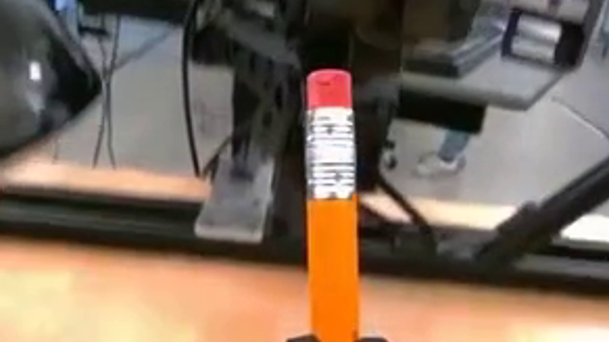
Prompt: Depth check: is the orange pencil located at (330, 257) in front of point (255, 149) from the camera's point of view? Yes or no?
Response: yes

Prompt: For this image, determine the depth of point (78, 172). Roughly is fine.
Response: I'd say 64 centimetres.

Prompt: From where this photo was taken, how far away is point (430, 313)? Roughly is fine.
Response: 45 centimetres, roughly.

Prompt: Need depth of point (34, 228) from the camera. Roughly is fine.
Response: Around 50 centimetres.

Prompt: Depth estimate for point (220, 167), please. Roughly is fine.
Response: Maybe 58 centimetres.

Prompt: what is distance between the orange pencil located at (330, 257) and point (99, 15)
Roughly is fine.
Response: Close to 106 centimetres.

